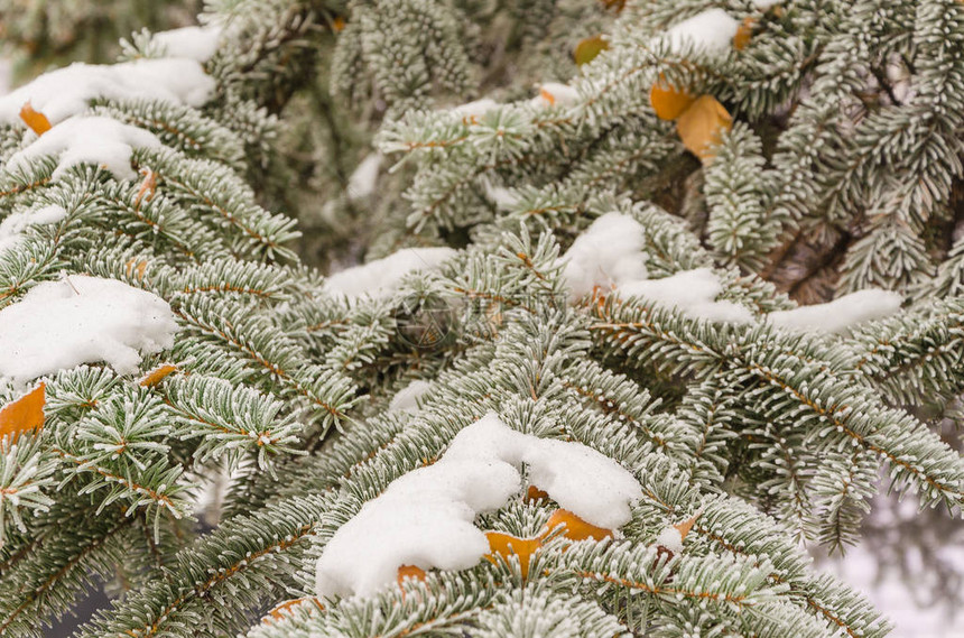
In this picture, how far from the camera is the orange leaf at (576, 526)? 61.4 centimeters
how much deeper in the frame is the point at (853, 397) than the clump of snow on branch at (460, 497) 12.0 centimeters
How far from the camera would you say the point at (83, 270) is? 73.8 centimeters
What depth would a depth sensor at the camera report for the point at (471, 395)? 73.2 centimeters
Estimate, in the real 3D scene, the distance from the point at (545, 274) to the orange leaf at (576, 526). 22.3 centimeters
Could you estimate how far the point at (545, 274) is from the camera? 76.5 centimeters
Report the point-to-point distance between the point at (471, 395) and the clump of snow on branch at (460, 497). 13.7 centimeters
